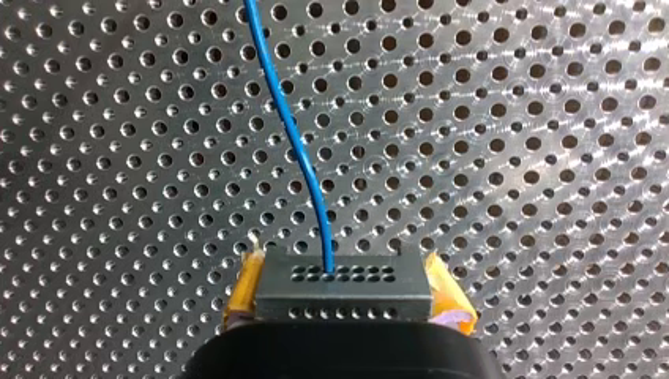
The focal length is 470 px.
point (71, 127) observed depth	29.5 centimetres
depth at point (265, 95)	27.9 centimetres
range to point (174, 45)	27.5 centimetres
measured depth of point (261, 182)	29.5 centimetres
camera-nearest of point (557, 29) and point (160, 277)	point (557, 29)
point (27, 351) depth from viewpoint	34.7 centimetres
